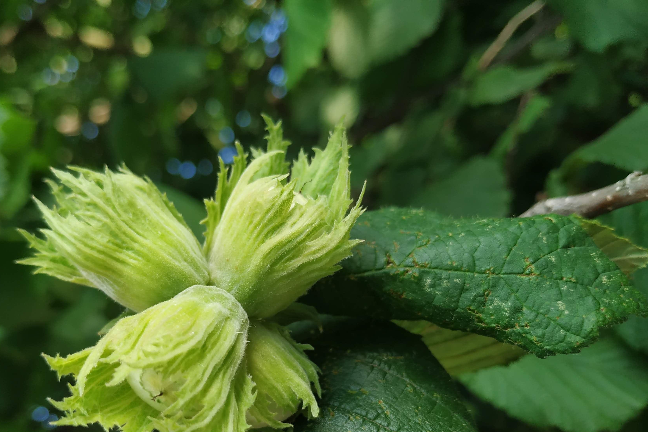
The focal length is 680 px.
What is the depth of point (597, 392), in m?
0.15
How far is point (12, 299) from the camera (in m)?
0.19
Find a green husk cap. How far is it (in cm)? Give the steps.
Position in the image: (167, 373)
Endpoints: (53, 402), (243, 355)
Size in the image = √((243 - 53)² + (402 - 355)²) = 196 px
Actual size ≈ 2.8 cm
Depth = focal length × actual size / size in the image = 680 × 2.8 / 196 = 9.7 cm
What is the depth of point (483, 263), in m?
0.10
